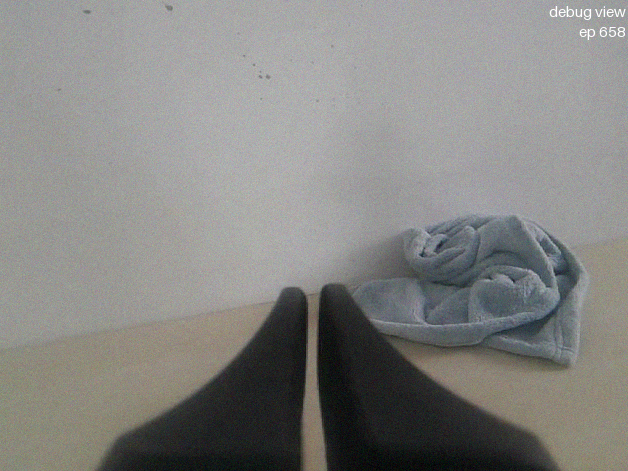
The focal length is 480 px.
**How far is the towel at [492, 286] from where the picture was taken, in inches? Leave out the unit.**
21.8

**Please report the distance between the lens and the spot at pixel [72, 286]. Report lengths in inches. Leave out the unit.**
26.1

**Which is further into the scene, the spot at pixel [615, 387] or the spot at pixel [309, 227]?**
spot at pixel [309, 227]

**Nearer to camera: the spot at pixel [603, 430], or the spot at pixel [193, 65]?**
spot at pixel [603, 430]

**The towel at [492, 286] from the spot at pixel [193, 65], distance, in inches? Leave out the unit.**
17.7

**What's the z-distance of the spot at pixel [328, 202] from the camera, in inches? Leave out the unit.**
26.7

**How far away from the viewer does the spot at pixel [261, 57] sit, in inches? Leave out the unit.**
24.4

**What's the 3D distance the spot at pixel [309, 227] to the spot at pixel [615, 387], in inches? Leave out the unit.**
15.5

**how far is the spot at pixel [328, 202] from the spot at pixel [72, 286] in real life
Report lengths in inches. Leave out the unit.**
14.4

